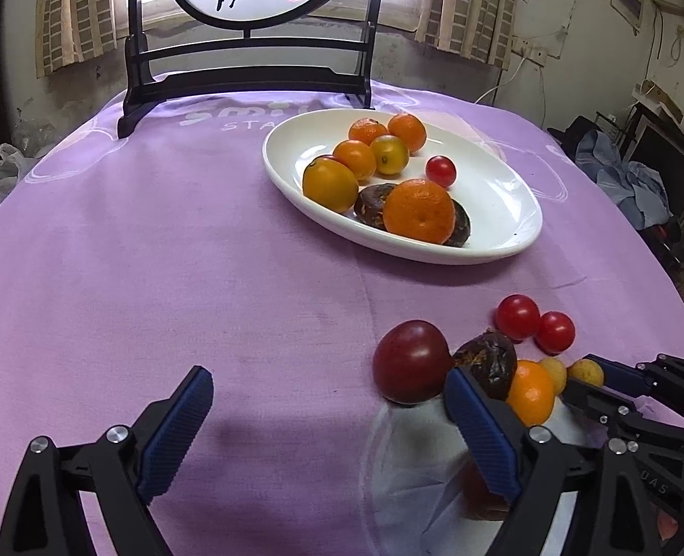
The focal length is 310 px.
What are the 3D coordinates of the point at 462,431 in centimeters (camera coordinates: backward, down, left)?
(-9.4, 5.4, -4.3)

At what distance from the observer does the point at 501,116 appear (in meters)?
0.506

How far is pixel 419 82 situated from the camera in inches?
36.89

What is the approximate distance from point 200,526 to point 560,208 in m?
0.445

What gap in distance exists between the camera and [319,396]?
0.469 ft

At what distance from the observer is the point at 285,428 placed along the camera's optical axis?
13.0 cm

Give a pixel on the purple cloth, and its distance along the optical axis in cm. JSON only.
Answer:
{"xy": [155, 256], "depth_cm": 18.4}

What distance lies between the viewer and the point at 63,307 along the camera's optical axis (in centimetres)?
14.2

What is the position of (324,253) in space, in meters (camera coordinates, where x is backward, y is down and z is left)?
(-0.206, -0.016, 0.011)

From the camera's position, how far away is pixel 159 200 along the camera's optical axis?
0.221 m

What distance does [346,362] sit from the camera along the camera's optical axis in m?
0.157

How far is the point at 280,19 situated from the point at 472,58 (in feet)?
2.368

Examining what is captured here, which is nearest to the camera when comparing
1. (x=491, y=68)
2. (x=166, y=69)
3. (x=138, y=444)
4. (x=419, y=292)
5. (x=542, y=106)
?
(x=138, y=444)

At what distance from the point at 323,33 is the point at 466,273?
98.2 cm

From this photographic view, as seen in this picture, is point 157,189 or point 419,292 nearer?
point 419,292

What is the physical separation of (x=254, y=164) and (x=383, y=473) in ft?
0.874

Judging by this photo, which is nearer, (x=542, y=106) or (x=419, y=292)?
(x=419, y=292)

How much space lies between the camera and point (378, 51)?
33.33 inches
